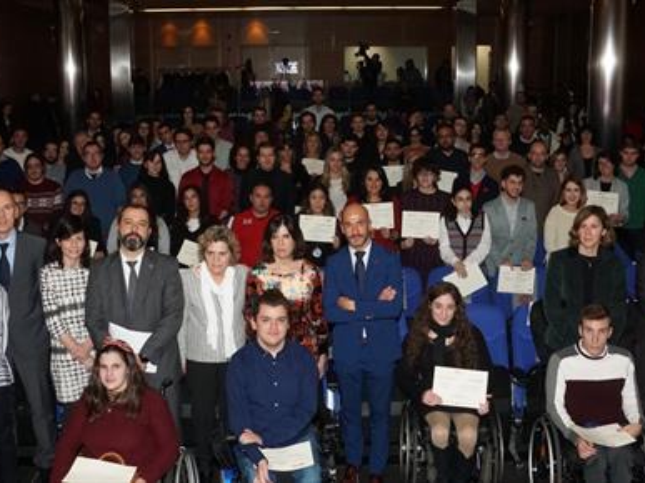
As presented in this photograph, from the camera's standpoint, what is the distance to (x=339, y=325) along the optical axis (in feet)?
19.5

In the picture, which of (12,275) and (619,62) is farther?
(619,62)

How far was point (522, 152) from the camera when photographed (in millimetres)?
10966

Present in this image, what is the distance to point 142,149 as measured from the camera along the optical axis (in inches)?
391

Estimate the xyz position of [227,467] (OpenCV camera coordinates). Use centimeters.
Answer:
(-50, 118, 483)

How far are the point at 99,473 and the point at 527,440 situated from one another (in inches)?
119

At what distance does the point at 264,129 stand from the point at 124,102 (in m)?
11.8

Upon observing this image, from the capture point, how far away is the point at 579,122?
18.2 m

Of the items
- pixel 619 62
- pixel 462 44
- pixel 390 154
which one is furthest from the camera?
pixel 462 44

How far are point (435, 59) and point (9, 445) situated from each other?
24266 mm

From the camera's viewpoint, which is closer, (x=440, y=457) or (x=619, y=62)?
(x=440, y=457)

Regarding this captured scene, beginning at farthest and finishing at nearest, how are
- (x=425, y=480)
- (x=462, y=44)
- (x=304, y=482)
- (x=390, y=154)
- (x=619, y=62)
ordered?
(x=462, y=44) → (x=619, y=62) → (x=390, y=154) → (x=425, y=480) → (x=304, y=482)

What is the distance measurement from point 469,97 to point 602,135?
7.02m

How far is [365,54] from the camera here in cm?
2614

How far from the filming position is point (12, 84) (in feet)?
68.4

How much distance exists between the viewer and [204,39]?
2792 centimetres

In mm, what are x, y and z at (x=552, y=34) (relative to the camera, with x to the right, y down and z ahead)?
(7035, -6351, 28372)

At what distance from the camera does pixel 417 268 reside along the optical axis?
7.63 meters

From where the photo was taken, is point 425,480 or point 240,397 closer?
point 240,397

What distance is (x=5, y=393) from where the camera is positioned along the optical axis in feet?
18.1

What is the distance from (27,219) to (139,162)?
6.44 ft

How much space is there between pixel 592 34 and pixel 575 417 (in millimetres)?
8324

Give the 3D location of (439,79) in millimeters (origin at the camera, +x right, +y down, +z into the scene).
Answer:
(3060, -4266, 24272)
